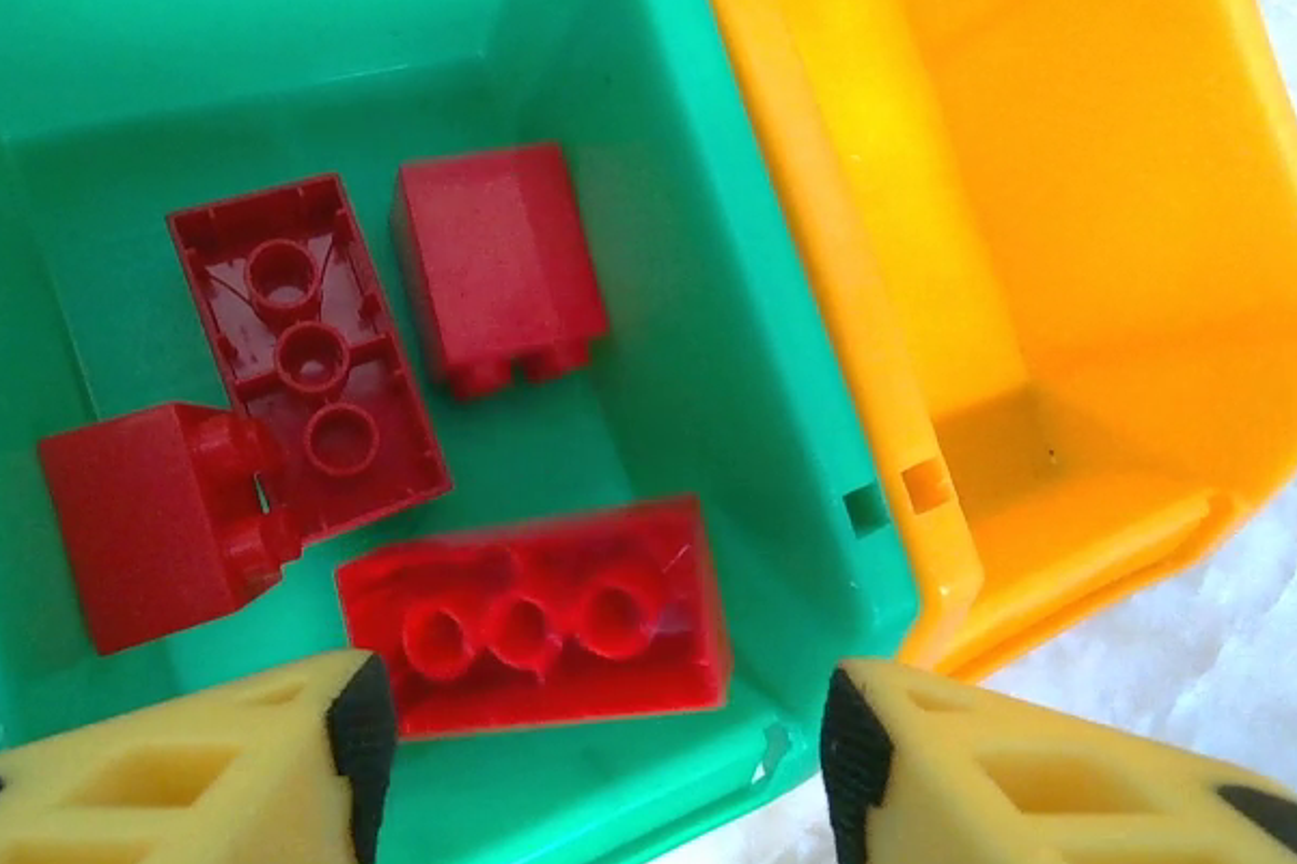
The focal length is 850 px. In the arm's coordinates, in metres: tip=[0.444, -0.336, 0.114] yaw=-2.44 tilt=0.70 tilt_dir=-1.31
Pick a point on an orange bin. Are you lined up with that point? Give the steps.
Orange bin: at (1013, 89)
Spot straight below the gripper: (520, 648)
Error right in the image ≈ 0.129 m
Error up in the image ≈ 0.127 m
Image right, in the arm's axes = (cos(yaw), sin(yaw)) = (cos(-2.44), sin(-2.44)) = (-0.764, -0.645)
Image up, in the arm's axes = (-sin(yaw), cos(yaw)) = (0.645, -0.764)
Move = error right · image right + error up · image up = 0.129 · (-0.764, -0.645) + 0.127 · (0.645, -0.764) = (-0.017, -0.180) m
New position = tip + move = (0.444, -0.336) + (-0.017, -0.180) = (0.427, -0.516) m
Length of the move = √((-0.017)² + (-0.180)²) = 0.181 m
Lined up (within 0.02 m)? 0.181 ≥ 0.02, so no
